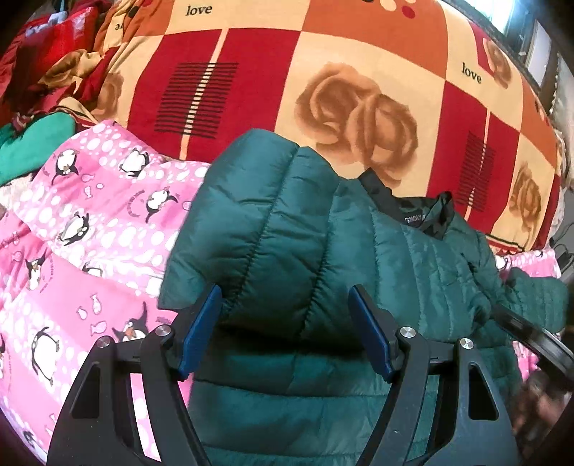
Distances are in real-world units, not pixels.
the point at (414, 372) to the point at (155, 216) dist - 253 mm
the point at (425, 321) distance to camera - 144 mm
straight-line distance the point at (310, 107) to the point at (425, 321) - 304 mm
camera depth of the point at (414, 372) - 52 mm
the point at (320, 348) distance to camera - 142 mm
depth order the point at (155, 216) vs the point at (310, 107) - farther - the point at (310, 107)
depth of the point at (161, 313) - 154 mm
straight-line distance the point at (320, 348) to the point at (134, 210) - 244 mm
